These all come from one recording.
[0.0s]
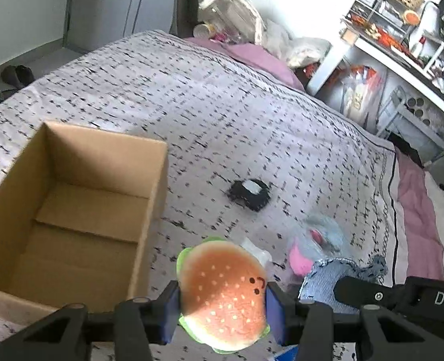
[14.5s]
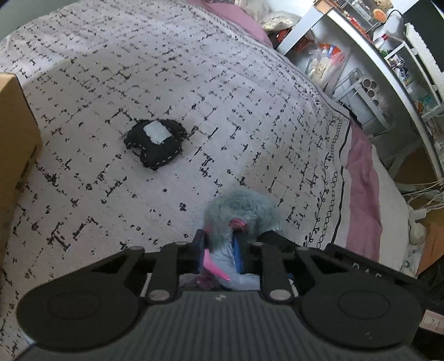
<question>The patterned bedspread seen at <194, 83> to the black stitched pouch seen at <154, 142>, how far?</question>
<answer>13.3 centimetres</answer>
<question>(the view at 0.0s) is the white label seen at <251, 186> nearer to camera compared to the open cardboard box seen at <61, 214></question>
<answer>no</answer>
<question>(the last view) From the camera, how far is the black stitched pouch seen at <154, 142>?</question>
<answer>18.3 centimetres</answer>
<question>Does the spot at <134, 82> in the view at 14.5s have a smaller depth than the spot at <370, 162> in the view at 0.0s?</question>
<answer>yes</answer>
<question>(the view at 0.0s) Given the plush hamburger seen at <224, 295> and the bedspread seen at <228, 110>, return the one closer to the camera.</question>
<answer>the plush hamburger</answer>
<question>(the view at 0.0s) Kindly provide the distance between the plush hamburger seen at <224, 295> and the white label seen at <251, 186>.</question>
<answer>28.3 centimetres</answer>
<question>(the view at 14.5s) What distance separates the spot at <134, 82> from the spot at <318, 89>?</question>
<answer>45.9 centimetres</answer>
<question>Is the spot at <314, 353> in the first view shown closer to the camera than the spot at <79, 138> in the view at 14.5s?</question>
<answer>yes</answer>
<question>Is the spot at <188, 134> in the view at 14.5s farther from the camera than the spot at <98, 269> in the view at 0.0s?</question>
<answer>no</answer>
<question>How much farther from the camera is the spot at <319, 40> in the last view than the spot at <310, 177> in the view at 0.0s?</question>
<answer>19.1 centimetres</answer>
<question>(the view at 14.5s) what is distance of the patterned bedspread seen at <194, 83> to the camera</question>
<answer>26.3 centimetres</answer>
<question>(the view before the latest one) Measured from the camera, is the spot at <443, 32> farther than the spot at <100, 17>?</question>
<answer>no</answer>
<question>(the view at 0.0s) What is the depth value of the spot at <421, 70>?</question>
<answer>74.5 centimetres</answer>
